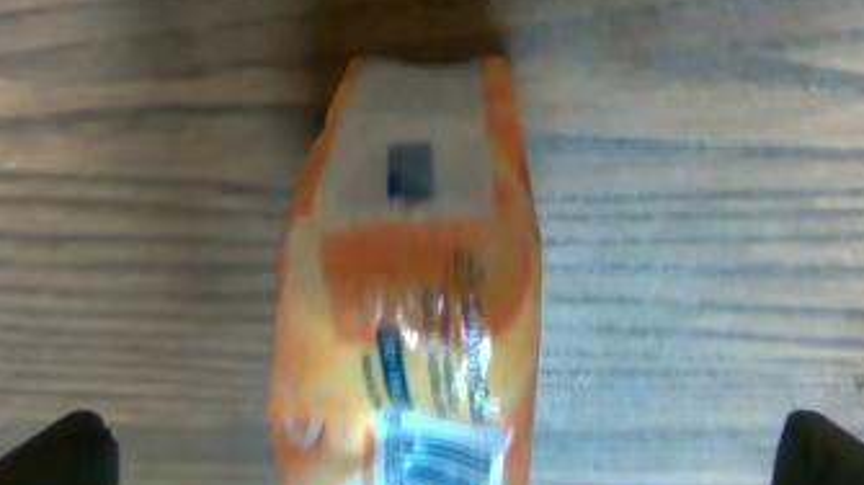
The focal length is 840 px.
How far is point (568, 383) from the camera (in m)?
0.153
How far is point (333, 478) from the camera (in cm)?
9.9
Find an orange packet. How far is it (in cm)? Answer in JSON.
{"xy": [403, 395], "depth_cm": 9.2}
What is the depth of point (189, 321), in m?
0.155
